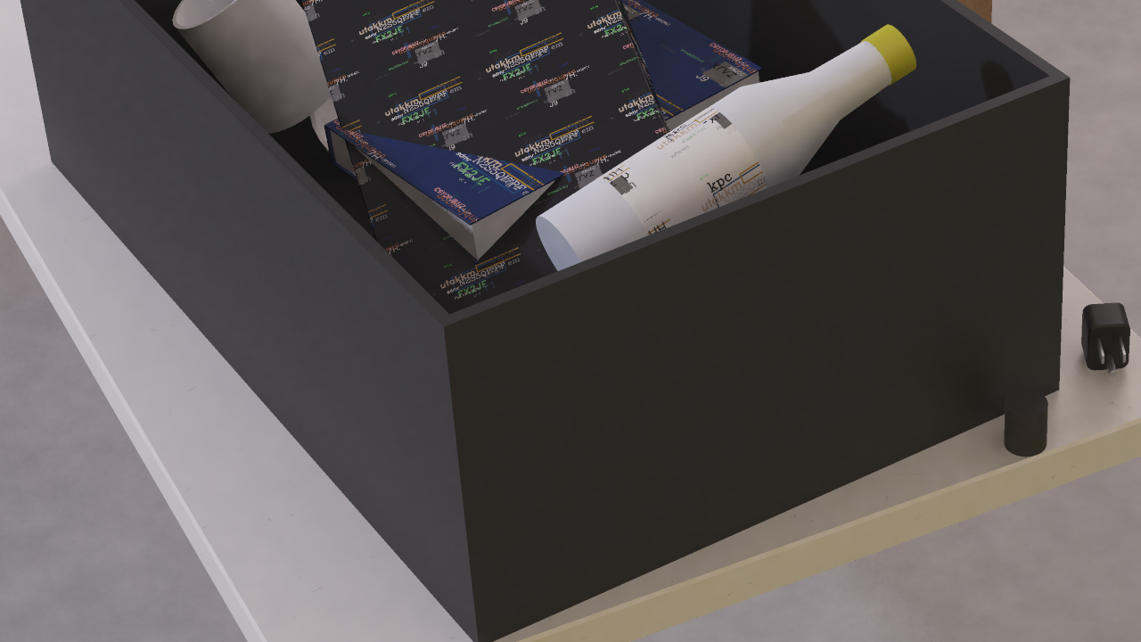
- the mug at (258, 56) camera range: 2.03 m.
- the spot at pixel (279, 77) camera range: 2.04 m.
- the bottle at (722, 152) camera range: 1.73 m.
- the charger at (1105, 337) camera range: 1.88 m.
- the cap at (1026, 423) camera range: 1.82 m.
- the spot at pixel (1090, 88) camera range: 3.28 m.
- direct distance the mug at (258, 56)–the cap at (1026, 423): 0.56 m.
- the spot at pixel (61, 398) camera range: 2.97 m.
